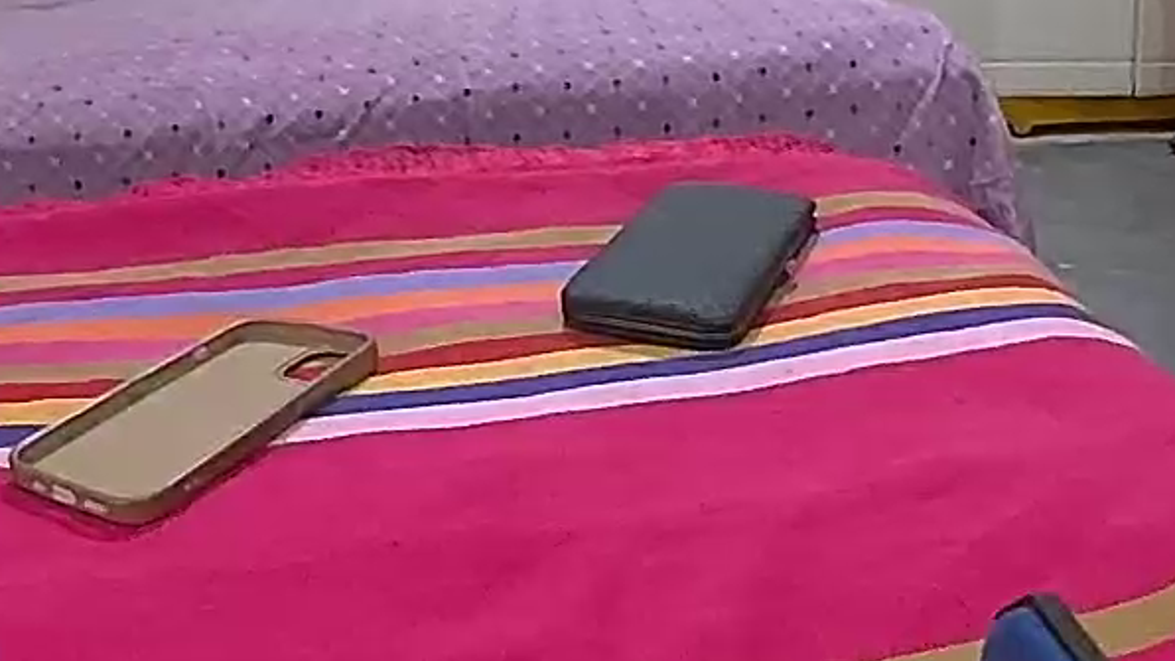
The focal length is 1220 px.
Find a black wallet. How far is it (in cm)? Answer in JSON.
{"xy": [689, 259], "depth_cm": 52.9}
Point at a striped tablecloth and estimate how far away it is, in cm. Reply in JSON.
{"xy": [395, 656], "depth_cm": 31.1}
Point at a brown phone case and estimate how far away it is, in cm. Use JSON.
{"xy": [192, 415], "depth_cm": 45.5}
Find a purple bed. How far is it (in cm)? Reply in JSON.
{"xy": [182, 83], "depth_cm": 125.1}
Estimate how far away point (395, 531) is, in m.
0.370
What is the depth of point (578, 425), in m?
0.428
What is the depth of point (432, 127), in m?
1.214
